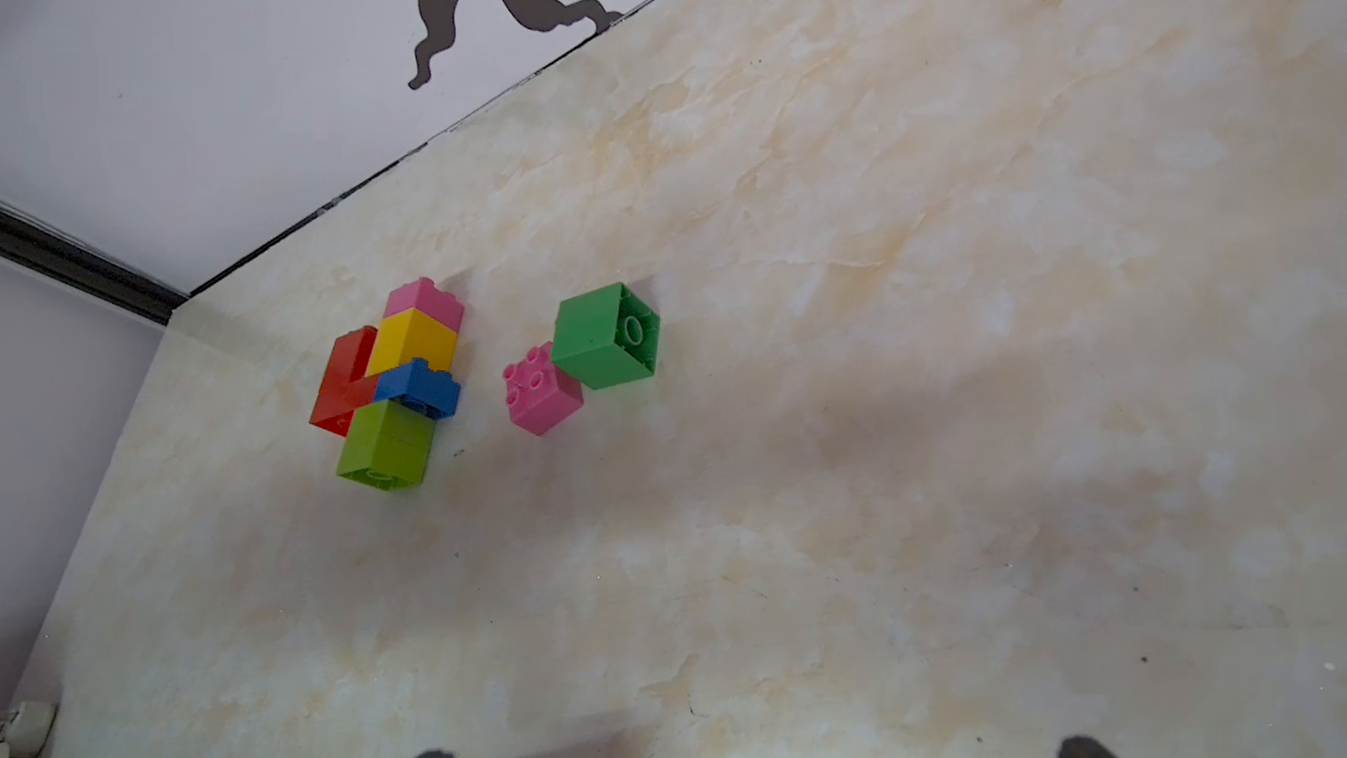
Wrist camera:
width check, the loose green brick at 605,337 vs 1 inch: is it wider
yes

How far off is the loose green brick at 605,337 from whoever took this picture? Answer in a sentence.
The distance between the lens and the loose green brick at 605,337 is 11.0 inches.

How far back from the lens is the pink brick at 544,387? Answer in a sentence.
The distance from the camera to the pink brick at 544,387 is 11.9 inches.

